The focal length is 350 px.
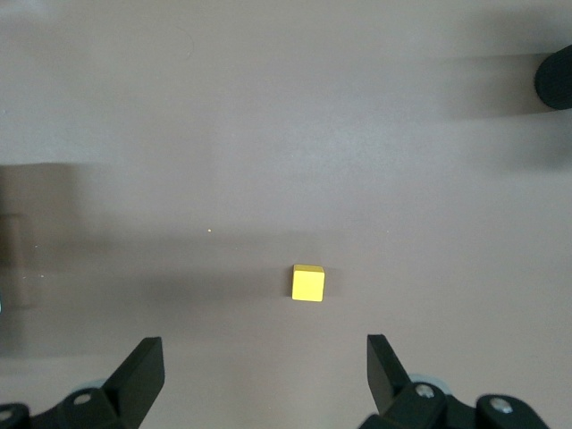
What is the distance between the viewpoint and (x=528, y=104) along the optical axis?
569 millimetres

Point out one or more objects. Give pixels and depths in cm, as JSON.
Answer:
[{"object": "yellow block", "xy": [307, 282], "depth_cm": 55.9}]

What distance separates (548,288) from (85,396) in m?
0.721

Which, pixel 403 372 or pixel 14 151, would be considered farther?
pixel 14 151

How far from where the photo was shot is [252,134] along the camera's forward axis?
0.583 meters

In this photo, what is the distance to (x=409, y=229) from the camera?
0.595 meters

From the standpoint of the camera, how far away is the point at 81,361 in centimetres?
63.2

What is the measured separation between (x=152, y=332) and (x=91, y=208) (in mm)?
246

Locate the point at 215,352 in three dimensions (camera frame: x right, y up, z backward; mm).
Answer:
(-132, -248, -626)

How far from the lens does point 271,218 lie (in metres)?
0.598

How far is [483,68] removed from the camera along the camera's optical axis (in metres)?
0.564

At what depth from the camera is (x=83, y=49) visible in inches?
22.59

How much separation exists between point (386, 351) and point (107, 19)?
669mm

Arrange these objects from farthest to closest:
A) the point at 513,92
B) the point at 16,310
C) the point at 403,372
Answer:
the point at 16,310 > the point at 513,92 > the point at 403,372

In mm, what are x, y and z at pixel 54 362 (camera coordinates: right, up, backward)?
(-431, -271, -633)

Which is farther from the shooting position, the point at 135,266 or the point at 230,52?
the point at 135,266

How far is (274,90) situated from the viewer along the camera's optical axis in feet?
1.886

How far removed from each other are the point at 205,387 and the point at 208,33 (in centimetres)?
62.1
